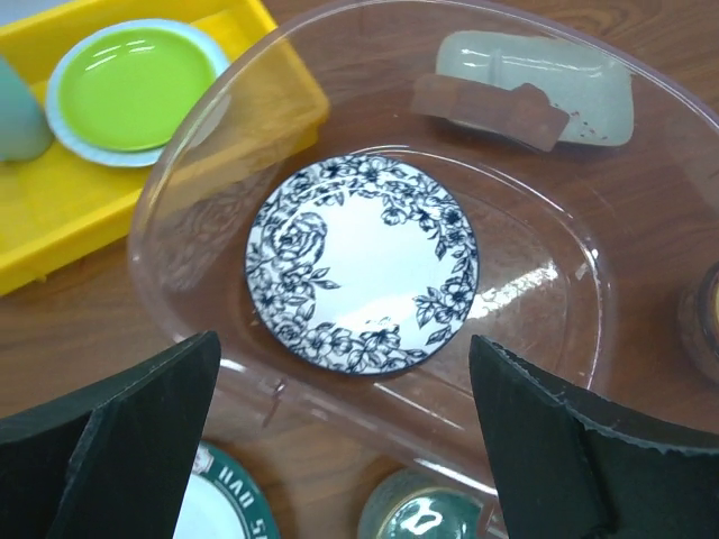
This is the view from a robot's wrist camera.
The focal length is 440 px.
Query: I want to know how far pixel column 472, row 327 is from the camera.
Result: I'd estimate 41.6 centimeters.
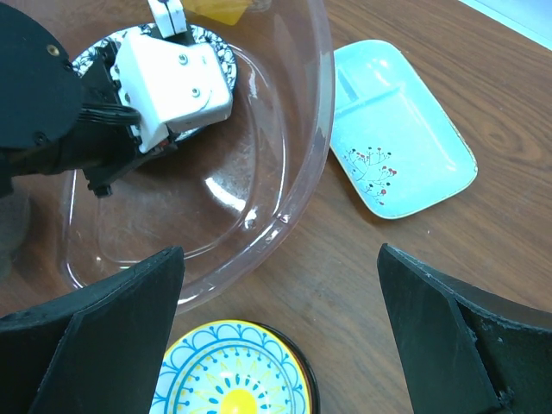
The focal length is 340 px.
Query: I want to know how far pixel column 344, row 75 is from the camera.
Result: I'd estimate 41.3 centimeters.
